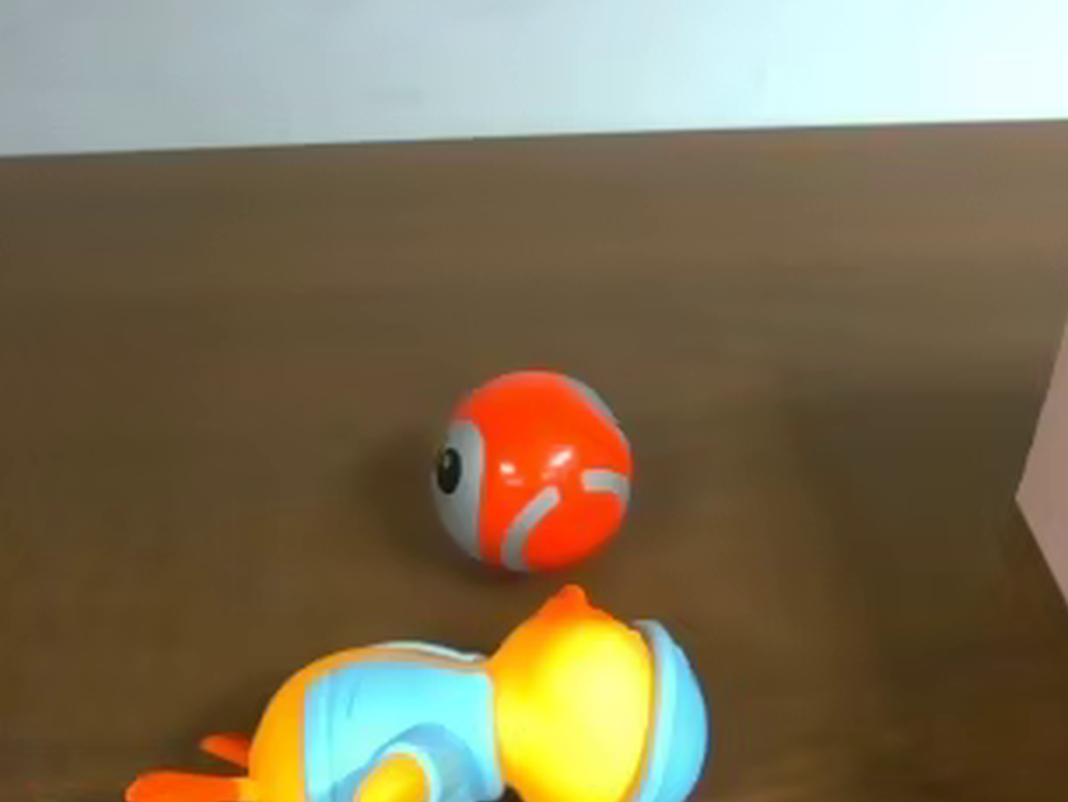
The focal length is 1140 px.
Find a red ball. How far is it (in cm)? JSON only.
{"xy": [537, 474], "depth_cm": 31.0}
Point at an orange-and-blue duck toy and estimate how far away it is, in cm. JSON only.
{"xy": [456, 758], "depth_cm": 24.0}
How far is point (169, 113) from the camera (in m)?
0.59
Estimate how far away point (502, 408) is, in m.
0.32
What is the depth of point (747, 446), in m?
0.40
